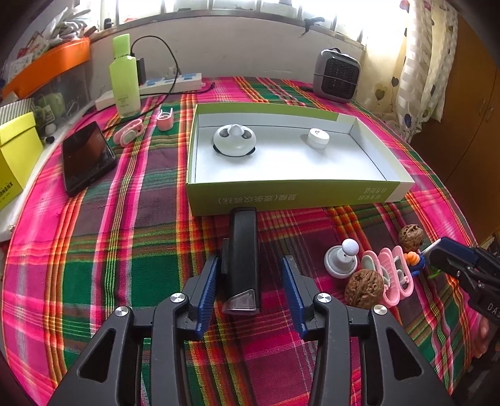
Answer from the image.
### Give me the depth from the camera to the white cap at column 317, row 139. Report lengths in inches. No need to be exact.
8 inches.

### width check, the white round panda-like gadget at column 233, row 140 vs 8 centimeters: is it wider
No.

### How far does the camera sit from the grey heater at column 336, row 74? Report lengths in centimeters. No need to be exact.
34 centimeters.

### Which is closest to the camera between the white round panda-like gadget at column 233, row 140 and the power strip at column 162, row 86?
The white round panda-like gadget.

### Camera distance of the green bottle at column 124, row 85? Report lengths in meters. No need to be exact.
0.21 meters.

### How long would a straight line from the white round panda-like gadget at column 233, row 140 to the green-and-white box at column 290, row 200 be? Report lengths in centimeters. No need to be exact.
9 centimeters.

